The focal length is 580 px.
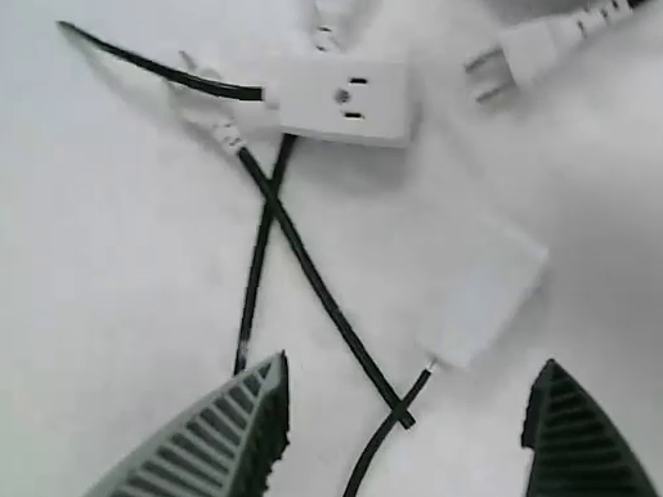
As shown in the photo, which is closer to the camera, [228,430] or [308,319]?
[228,430]

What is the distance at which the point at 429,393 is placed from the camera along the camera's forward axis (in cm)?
21.0

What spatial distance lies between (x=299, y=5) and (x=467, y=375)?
0.145 meters

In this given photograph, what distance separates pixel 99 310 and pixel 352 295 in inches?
4.35

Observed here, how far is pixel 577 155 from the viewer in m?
0.193

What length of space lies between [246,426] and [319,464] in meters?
0.129

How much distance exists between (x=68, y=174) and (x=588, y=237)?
0.665 ft

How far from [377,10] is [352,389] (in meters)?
0.136

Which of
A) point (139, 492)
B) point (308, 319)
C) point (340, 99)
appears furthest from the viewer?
point (308, 319)

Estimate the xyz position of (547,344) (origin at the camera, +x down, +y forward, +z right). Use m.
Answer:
(0.032, 0.199, 0.072)

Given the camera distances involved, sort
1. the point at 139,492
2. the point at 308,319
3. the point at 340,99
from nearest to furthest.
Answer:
1. the point at 139,492
2. the point at 340,99
3. the point at 308,319

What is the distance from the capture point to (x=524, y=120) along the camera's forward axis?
7.76 inches

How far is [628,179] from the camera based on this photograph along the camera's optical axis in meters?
0.190

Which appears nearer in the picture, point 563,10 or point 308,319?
point 563,10

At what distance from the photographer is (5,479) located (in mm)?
265

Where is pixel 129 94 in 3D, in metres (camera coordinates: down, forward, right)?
(-0.062, 0.235, -0.081)

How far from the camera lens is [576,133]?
0.634 feet

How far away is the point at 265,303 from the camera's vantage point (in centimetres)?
22.4

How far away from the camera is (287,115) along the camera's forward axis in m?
0.197

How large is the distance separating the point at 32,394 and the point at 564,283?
0.225 metres

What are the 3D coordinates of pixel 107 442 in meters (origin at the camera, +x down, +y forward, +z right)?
(0.083, 0.248, -0.096)

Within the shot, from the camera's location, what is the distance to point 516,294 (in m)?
0.198

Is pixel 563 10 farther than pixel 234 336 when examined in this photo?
No
